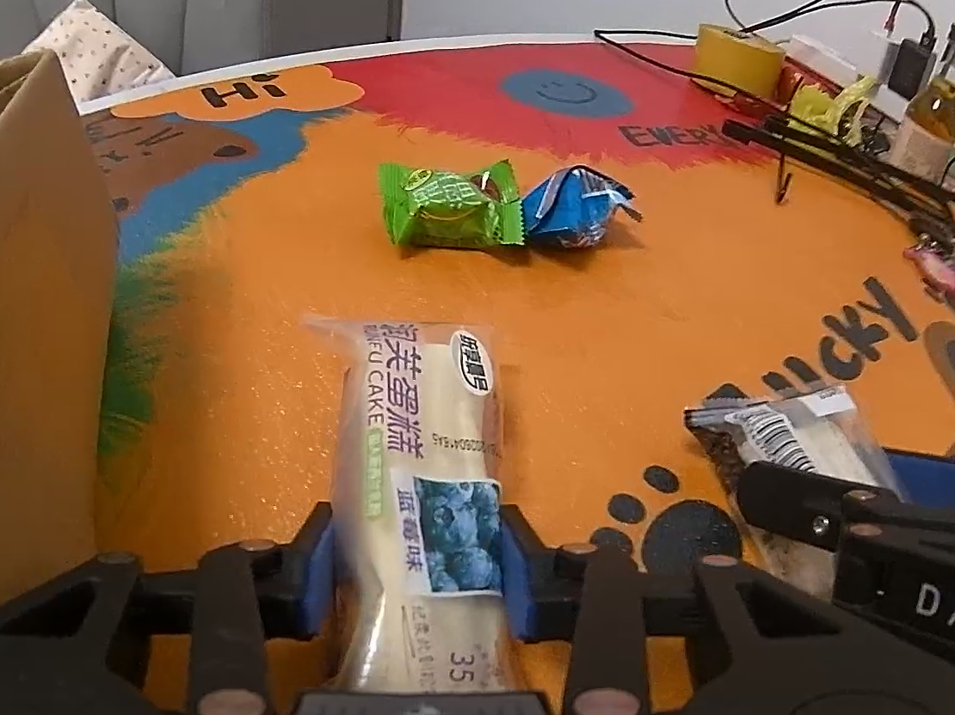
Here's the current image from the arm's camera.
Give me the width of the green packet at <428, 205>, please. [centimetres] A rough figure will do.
Maybe 3 centimetres.
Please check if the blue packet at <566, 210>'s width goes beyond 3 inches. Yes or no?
no
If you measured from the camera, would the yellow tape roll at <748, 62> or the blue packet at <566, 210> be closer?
the blue packet
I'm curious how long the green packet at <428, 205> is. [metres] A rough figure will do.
I'd guess 0.06 metres.
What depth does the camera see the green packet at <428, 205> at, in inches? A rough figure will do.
About 10 inches from the camera.
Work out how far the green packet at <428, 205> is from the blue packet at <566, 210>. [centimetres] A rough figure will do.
About 6 centimetres apart.
